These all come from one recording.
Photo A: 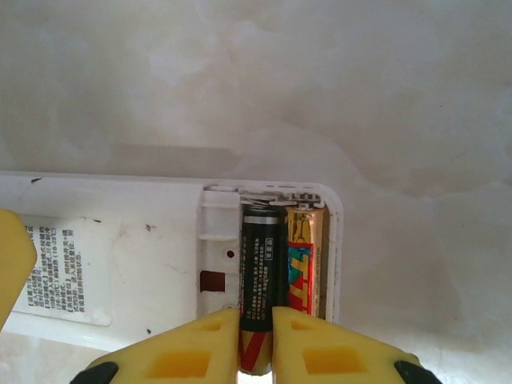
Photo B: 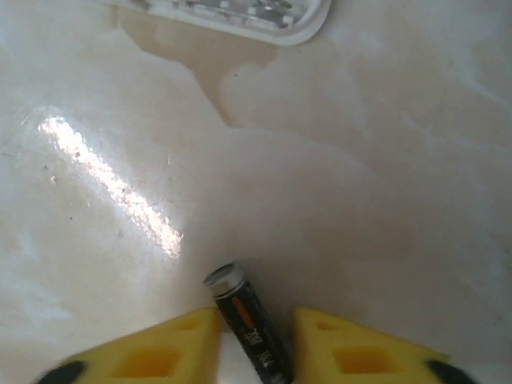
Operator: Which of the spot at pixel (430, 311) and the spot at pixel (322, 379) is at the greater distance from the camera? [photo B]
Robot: The spot at pixel (430, 311).
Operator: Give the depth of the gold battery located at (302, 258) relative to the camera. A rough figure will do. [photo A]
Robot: 9 cm.
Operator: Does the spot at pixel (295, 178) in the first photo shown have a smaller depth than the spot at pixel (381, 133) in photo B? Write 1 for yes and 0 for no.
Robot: 0
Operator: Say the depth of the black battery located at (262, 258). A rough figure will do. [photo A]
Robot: 9 cm.
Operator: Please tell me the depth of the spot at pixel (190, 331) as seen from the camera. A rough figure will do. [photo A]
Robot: 8 cm.
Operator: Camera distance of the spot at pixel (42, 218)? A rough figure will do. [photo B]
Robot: 9 cm.
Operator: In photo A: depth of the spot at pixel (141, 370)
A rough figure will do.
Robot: 6 cm.
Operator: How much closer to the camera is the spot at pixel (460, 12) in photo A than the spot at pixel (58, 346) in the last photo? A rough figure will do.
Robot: 2 cm.
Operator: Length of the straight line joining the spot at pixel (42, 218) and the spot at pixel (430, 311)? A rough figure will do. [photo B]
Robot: 10 cm.
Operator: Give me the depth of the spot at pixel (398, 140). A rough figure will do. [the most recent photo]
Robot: 8 cm.
